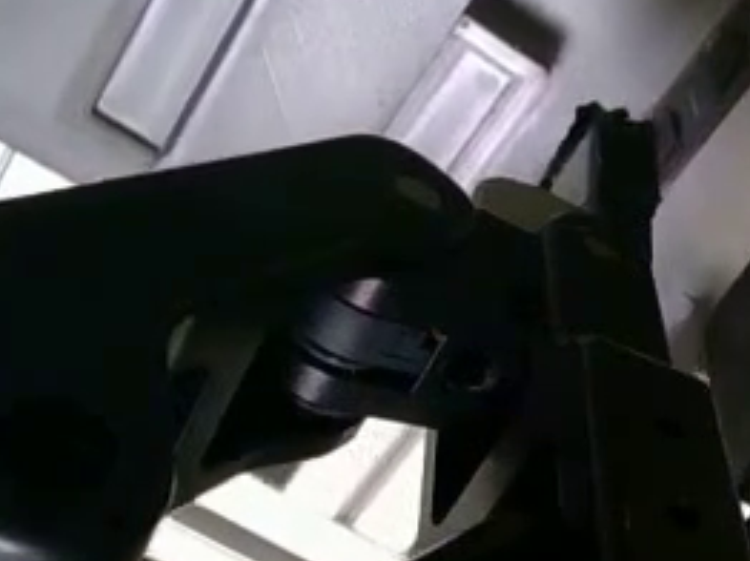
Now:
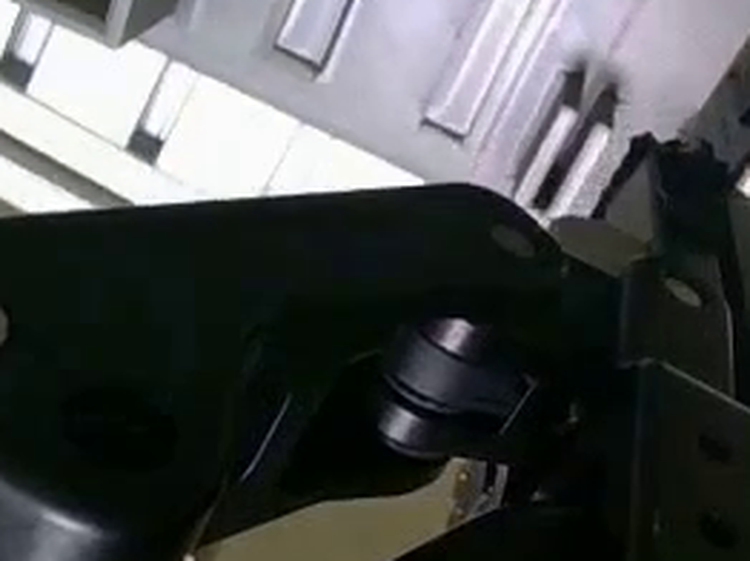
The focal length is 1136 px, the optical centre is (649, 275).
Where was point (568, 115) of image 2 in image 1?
hidden
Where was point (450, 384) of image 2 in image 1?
on the gripper
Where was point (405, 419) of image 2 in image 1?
on the gripper
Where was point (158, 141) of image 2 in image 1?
out of view
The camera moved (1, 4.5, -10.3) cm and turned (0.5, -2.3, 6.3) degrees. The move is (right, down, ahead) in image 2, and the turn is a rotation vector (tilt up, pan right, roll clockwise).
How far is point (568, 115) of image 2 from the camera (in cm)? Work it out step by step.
Match in image 1: hidden, so can't triangulate
Estimated depth ≈ 30.8 cm
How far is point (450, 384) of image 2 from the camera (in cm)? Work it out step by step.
Match in image 1: it moves with the camera, so can't triangulate
Estimated depth ≈ 10.5 cm
